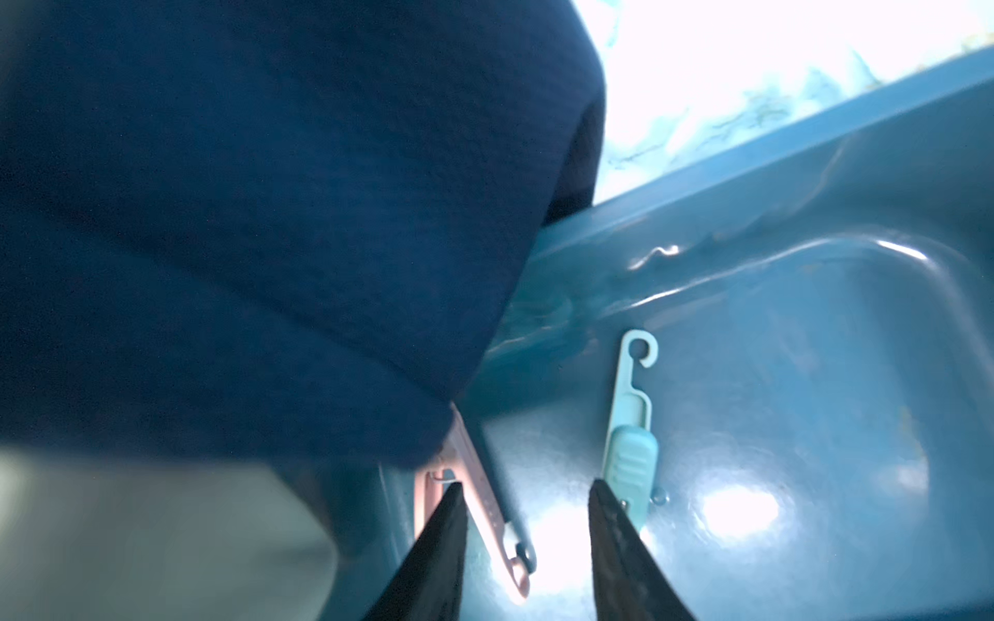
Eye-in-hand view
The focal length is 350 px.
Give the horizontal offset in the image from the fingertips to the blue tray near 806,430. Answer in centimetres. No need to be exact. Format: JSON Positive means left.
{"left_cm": -10}
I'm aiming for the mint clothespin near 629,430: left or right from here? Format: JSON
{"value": "right"}
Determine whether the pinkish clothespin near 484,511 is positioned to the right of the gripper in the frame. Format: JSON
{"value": false}
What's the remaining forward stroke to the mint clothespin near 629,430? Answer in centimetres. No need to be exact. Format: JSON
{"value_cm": 2}
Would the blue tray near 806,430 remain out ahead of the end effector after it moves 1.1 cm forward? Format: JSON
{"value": true}
